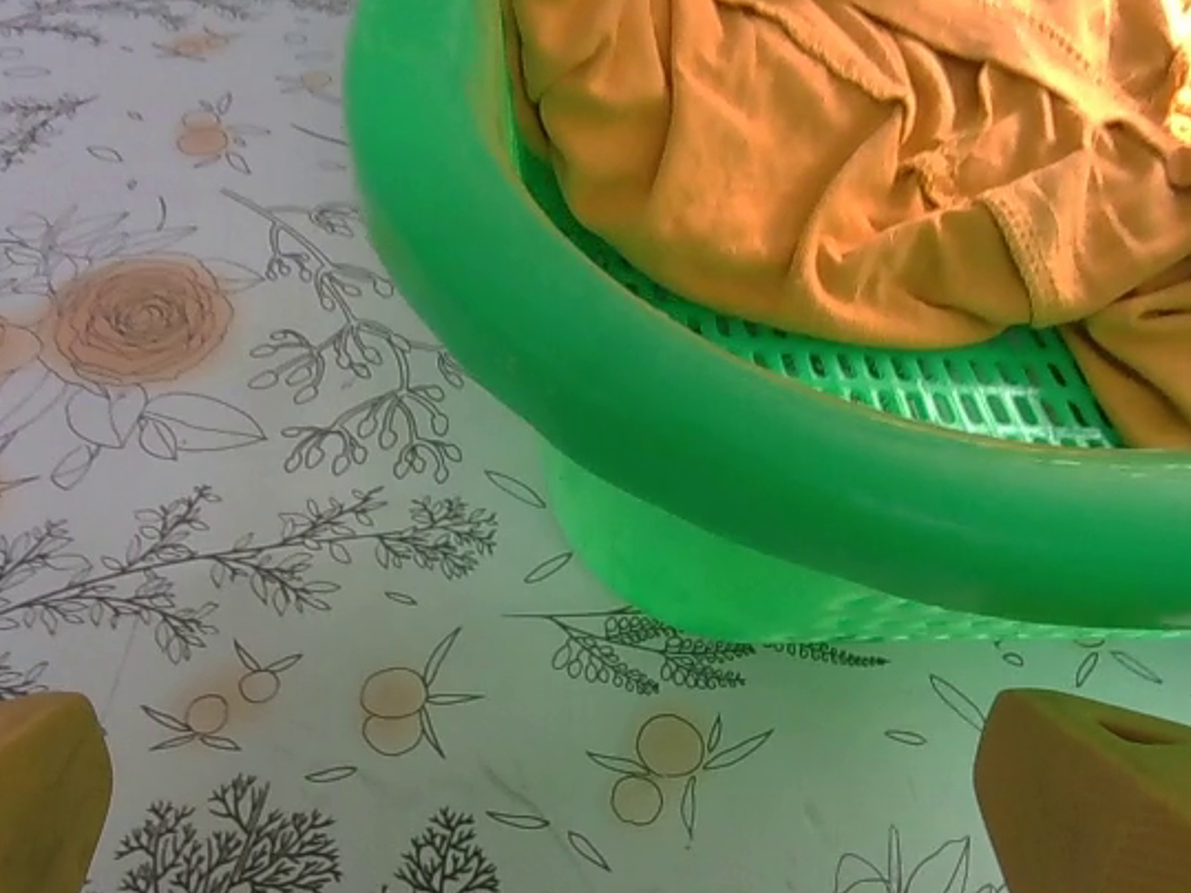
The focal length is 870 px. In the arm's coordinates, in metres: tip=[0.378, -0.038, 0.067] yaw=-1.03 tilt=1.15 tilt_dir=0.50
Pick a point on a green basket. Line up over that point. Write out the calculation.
Green basket: at (712, 447)
Going straight down, the gripper lands at: (508, 857)
Error right in the image ≈ 0.011 m
Error up in the image ≈ 0.013 m
Image right, in the arm's axes = (cos(yaw), sin(yaw)) = (cos(-1.03), sin(-1.03)) = (0.515, -0.857)
Image up, in the arm's axes = (-sin(yaw), cos(yaw)) = (0.857, 0.515)
Move = error right × image right + error up × image up = 0.011 × (0.515, -0.857) + 0.013 × (0.857, 0.515) = (0.017, -0.003) m
New position = tip + move = (0.378, -0.038) + (0.017, -0.003) = (0.395, -0.041) m
Length of the move = √(0.017² + (-0.003)²) = 0.017 m
Lined up already (within 0.02 m)? 0.017 < 0.02, so yes
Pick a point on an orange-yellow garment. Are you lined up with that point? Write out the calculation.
Orange-yellow garment: at (800, 91)
Going straight down, the gripper lands at: (508, 857)
Error right in the image ≈ 0.063 m
Error up in the image ≈ 0.158 m
Image right, in the arm's axes = (cos(yaw), sin(yaw)) = (cos(-1.03), sin(-1.03)) = (0.515, -0.857)
Image up, in the arm's axes = (-sin(yaw), cos(yaw)) = (0.857, 0.515)
Move = error right × image right + error up × image up = 0.063 × (0.515, -0.857) + 0.158 × (0.857, 0.515) = (0.168, 0.027) m
New position = tip + move = (0.378, -0.038) + (0.168, 0.027) = (0.546, -0.011) m
Length of the move = √(0.168² + 0.027²) = 0.170 m
Lined up (within 0.02 m)? 0.170 ≥ 0.02, so no
